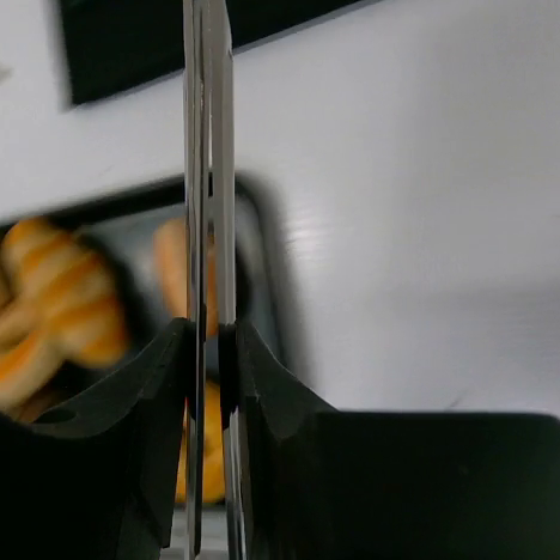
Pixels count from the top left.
If a grasp were aimed at the exact centre of this view, on which side of the striped golden roll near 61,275 would the gripper close, left or right? right
If the tray near 120,221 had to be moved to sit on the centre marker, should it go right or left? right
